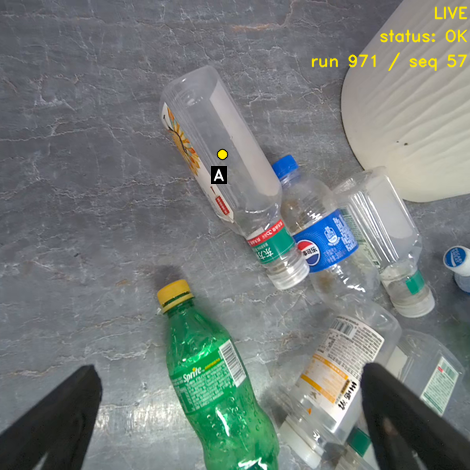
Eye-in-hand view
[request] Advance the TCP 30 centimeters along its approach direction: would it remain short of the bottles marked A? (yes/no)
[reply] no
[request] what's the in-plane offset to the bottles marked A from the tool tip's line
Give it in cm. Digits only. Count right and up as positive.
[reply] [+0.1, +4.0]
